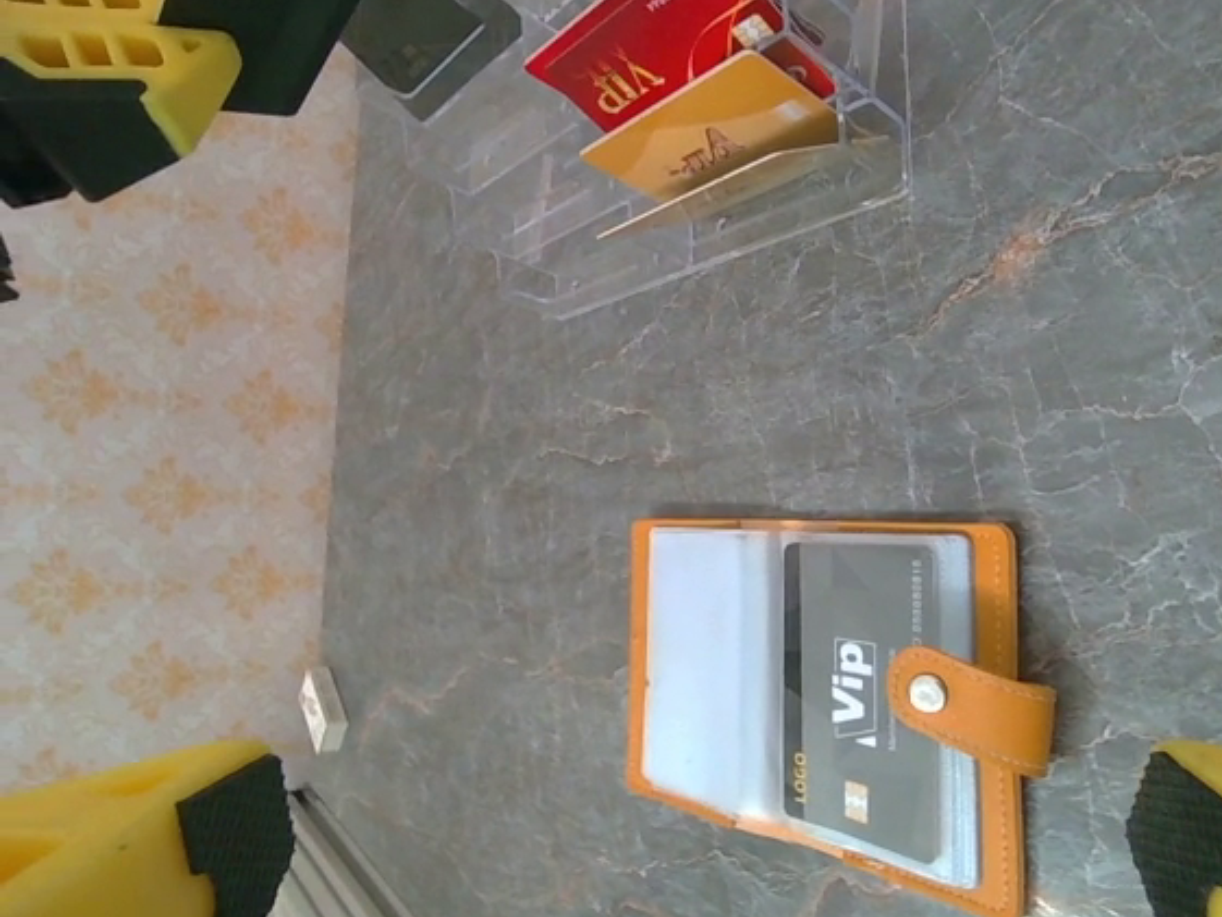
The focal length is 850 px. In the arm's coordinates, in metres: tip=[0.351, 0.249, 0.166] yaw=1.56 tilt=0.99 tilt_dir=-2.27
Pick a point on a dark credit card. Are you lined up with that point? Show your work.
Dark credit card: pixel (859, 597)
Going straight down, the gripper lands at: (1217, 661)
Offset right in the image ≈ -0.092 m
Offset up in the image ≈ 0.011 m
Image right, in the arm's axes = (cos(yaw), sin(yaw)) = (cos(1.56), sin(1.56)) = (0.011, 1.000)
Image up, in the arm's axes = (-sin(yaw), cos(yaw)) = (-1.000, 0.011)
Move = offset right × image right + offset up × image up = -0.092 × (0.011, 1.000) + 0.011 × (-1.000, 0.011) = (-0.012, -0.092) m
New position = tip + move = (0.351, 0.249) + (-0.012, -0.092) = (0.339, 0.157) m
Length of the move = √((-0.012)² + (-0.092)²) = 0.093 m
Lined up (within 0.02 m)? 0.093 ≥ 0.02, so no
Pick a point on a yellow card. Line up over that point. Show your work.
Yellow card: pixel (743, 112)
Going straight down, the gripper lands at: (1217, 661)
Offset right in the image ≈ -0.106 m
Offset up in the image ≈ 0.156 m
Image right, in the arm's axes = (cos(yaw), sin(yaw)) = (cos(1.56), sin(1.56)) = (0.011, 1.000)
Image up, in the arm's axes = (-sin(yaw), cos(yaw)) = (-1.000, 0.011)
Move = offset right × image right + offset up × image up = -0.106 × (0.011, 1.000) + 0.156 × (-1.000, 0.011) = (-0.157, -0.104) m
New position = tip + move = (0.351, 0.249) + (-0.157, -0.104) = (0.194, 0.145) m
Length of the move = √((-0.157)² + (-0.104)²) = 0.188 m
Lined up already (within 0.02 m)? 0.188 ≥ 0.02, so no
